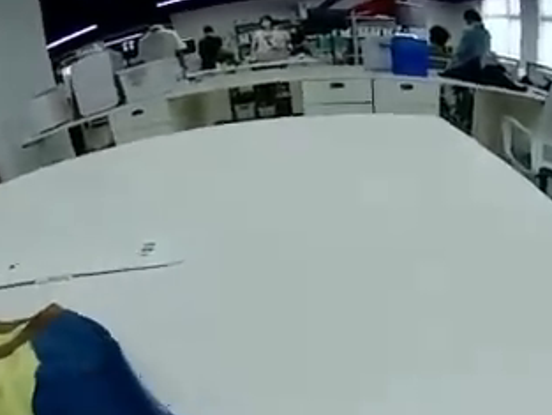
Operator: Please compute the straight-line distance between the spot at (x=524, y=299) and the spot at (x=171, y=110). Give it in m.
Robot: 2.167 m
Operator: What depth would a depth sensor at the camera report for the spot at (x=129, y=394)? Give it in m.
Robot: 0.160 m
Operator: What's the z-distance of the spot at (x=487, y=347) from the camera? Give it in m.
Robot: 0.201 m
Operator: which one closer to camera, the spot at (x=524, y=299) or the spot at (x=452, y=219)?
Robot: the spot at (x=524, y=299)
Operator: the spot at (x=261, y=45) further than 3.2 m from cam
Robot: yes
Operator: How far is the spot at (x=14, y=343) from me, looking through this camera? Give it in m.
Robot: 0.236 m
